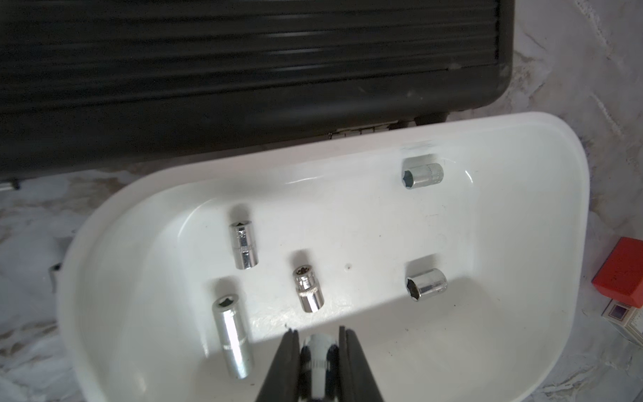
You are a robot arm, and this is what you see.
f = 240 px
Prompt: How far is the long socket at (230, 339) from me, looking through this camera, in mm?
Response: 142 millimeters

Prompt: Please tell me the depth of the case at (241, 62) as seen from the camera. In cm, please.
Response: 8.2 centimeters

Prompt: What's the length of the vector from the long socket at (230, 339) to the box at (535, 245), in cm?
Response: 19.9 centimeters

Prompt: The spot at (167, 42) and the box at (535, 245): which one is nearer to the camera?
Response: The spot at (167, 42)

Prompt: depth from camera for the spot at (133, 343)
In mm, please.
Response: 101 millimeters

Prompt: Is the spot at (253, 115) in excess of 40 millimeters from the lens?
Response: Yes

